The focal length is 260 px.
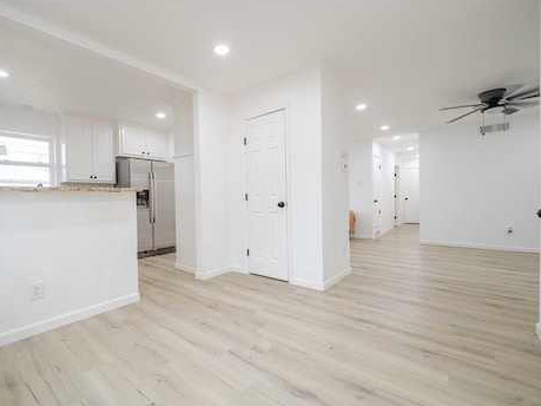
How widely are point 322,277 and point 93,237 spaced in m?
2.38

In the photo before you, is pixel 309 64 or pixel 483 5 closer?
pixel 483 5

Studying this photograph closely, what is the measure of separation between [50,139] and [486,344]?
6158 mm

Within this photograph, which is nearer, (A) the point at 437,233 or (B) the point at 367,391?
(B) the point at 367,391

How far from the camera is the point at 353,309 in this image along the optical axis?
8.08 feet

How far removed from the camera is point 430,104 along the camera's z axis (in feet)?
15.5

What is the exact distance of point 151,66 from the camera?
8.94 feet

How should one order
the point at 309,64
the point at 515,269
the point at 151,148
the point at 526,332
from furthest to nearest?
the point at 151,148, the point at 515,269, the point at 309,64, the point at 526,332

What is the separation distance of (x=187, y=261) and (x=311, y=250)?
6.03 ft

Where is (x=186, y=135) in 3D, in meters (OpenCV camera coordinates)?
(-1.27, -0.99, 3.64)

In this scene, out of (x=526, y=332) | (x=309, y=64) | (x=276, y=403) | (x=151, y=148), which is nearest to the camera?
(x=276, y=403)

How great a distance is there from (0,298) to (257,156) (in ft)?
9.41

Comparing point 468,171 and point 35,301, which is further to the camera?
point 468,171

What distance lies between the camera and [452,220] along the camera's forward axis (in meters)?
5.96

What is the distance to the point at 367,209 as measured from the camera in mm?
6802

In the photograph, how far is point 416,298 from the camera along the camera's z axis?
2.80 m

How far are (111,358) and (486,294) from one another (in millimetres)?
3551

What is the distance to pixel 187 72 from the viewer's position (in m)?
2.97

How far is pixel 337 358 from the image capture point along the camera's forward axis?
1.70 m

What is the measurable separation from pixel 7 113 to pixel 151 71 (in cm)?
296

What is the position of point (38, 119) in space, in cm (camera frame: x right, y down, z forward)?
(-397, -141, 390)

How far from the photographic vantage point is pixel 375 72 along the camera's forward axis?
11.1 feet

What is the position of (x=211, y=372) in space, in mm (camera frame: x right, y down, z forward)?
(-371, 1020, 1491)
